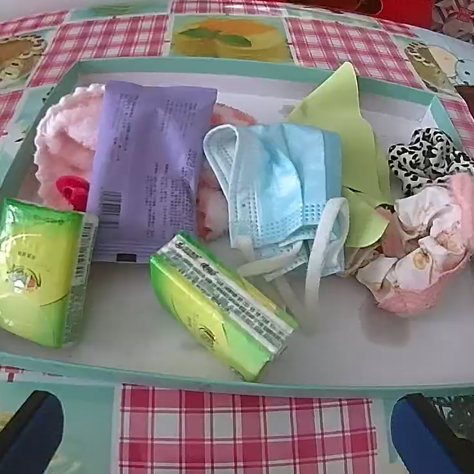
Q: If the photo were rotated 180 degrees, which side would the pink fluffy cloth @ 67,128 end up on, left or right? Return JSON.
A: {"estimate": "right"}
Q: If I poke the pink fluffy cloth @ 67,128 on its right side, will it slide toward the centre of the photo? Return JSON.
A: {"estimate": "no"}
